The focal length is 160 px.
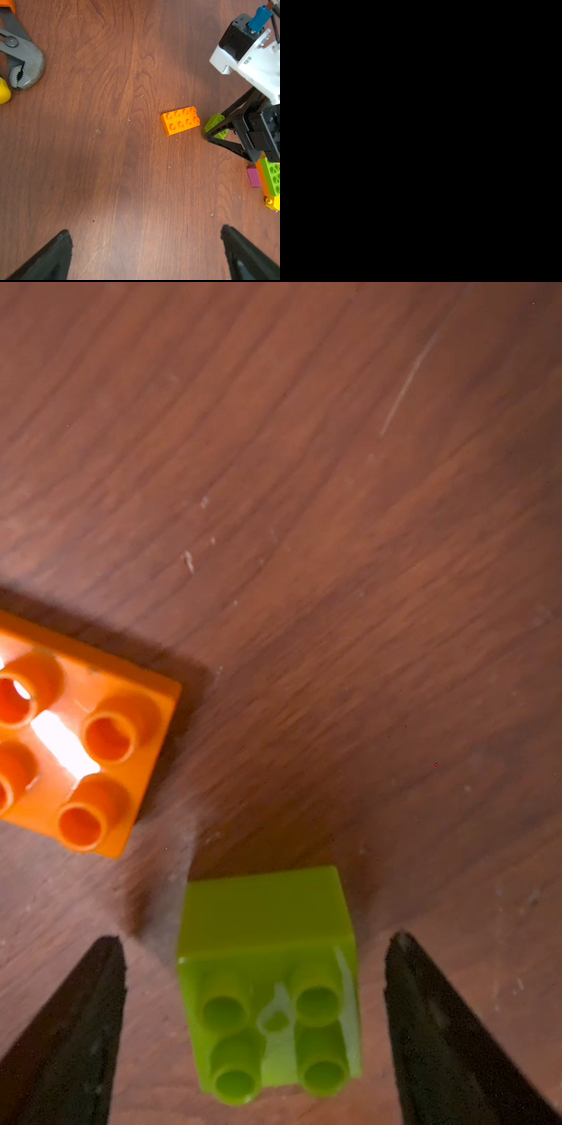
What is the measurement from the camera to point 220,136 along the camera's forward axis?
250 mm

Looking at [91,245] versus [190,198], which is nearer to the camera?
[91,245]

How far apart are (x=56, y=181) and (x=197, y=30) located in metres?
0.35

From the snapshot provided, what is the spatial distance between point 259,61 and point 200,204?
0.633ft

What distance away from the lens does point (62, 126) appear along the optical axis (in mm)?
194

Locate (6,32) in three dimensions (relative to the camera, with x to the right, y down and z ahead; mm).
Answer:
(-142, -108, 181)

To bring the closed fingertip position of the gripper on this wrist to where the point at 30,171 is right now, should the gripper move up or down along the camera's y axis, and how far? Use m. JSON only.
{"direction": "up", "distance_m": 0.022}

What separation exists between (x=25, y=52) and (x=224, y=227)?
0.791 ft

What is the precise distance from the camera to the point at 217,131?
0.23 metres

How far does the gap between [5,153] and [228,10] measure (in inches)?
19.80

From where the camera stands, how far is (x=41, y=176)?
17.7 cm

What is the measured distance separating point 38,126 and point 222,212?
0.29 metres

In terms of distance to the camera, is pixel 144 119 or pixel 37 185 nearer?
pixel 37 185

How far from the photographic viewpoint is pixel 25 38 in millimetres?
190

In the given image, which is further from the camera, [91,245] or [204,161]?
[204,161]

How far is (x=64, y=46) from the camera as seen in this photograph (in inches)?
8.41

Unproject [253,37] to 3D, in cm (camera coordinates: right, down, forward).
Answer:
(11.8, -10.0, 15.9)

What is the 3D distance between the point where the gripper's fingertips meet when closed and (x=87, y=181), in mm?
119

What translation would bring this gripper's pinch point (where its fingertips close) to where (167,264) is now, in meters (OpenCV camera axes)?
(0.032, 0.104, 0.111)

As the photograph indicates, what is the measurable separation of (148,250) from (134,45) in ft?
0.92

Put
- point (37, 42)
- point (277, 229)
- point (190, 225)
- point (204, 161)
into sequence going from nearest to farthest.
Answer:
point (37, 42) → point (190, 225) → point (204, 161) → point (277, 229)

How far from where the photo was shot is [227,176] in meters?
0.27

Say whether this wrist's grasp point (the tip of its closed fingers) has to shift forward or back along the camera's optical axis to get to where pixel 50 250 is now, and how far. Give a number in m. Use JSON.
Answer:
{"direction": "back", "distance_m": 0.017}

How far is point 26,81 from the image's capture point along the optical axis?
6.96 inches

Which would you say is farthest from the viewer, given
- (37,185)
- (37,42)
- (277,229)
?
(277,229)

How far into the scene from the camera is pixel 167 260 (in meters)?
0.21

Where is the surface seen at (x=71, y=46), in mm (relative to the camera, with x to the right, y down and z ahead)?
(-89, -115, 217)
